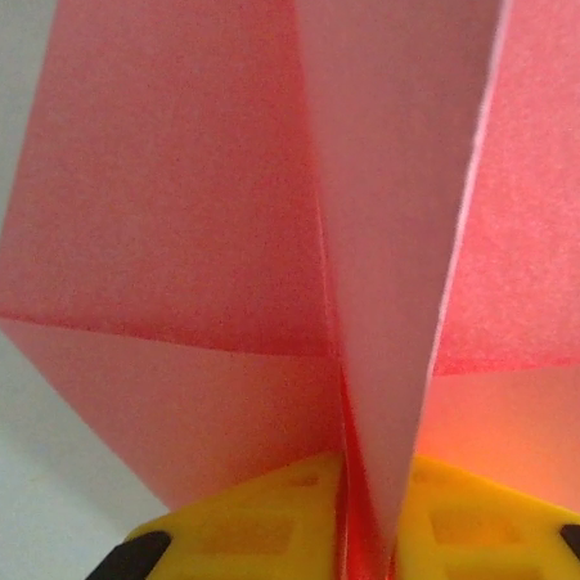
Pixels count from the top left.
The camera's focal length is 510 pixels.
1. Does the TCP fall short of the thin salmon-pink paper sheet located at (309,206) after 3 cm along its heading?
No.
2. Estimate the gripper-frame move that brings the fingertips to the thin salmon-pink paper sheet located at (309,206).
1.0 cm to the left, then 4.7 cm up, then 1.6 cm forward.
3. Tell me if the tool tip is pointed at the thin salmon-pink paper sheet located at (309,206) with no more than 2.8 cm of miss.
No.
